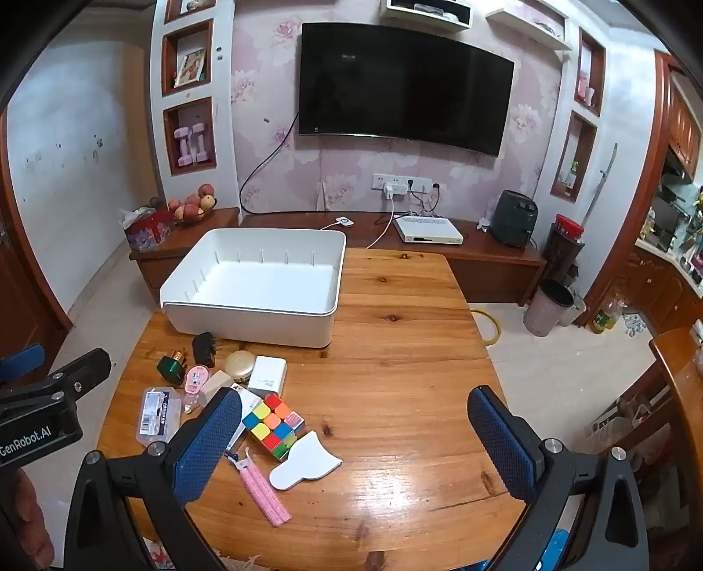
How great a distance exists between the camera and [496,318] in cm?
142.5

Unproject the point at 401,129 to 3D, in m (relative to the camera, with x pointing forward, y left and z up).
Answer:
(1.079, -0.219, 0.867)

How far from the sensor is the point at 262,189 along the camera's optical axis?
129.9 cm

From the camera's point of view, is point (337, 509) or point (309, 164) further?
point (309, 164)

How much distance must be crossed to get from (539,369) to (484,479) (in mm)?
1210

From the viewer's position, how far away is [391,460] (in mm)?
300

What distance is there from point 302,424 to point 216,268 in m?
0.43

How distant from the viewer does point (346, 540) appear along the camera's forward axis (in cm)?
22.2

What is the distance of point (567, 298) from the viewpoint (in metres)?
1.22

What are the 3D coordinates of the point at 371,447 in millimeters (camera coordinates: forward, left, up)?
(312, -19, -173)

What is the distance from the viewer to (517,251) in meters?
1.32

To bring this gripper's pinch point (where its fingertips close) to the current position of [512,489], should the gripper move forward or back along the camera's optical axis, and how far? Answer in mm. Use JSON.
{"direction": "back", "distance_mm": 68}

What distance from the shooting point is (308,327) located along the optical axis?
0.38m

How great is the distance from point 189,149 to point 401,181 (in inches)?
45.53

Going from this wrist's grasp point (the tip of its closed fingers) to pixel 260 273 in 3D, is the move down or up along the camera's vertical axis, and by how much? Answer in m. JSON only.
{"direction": "up", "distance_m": 0.114}

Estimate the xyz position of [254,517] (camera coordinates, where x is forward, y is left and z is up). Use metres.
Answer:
(0.229, 0.117, -0.239)

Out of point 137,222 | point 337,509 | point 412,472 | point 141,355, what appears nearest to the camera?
point 337,509

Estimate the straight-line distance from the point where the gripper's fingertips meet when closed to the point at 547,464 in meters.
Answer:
0.09

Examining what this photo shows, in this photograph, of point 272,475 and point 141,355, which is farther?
point 141,355

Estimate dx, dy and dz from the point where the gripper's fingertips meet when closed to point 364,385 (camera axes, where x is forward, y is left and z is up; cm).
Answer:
(25.0, -1.1, -7.1)

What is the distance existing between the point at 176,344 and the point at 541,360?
5.176 feet

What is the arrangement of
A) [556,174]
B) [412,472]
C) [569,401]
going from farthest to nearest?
[556,174] → [569,401] → [412,472]

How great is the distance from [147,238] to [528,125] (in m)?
2.04

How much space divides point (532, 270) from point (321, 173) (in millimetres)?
1296

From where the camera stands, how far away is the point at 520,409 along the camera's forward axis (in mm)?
1017

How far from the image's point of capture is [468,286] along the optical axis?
137.8 centimetres
